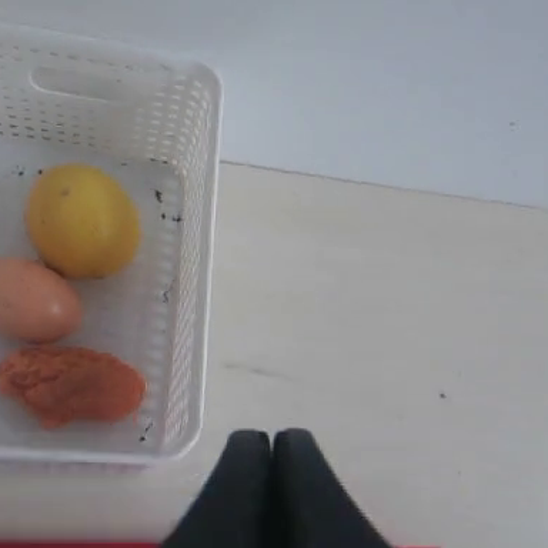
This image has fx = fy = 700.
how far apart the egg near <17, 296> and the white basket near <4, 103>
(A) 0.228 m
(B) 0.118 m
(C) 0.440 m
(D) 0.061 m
B
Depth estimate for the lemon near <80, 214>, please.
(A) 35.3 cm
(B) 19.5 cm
A
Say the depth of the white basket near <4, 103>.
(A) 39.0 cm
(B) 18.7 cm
A
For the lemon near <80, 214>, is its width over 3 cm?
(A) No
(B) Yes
B
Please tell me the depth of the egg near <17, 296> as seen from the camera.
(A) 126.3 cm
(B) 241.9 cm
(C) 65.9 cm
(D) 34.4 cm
D
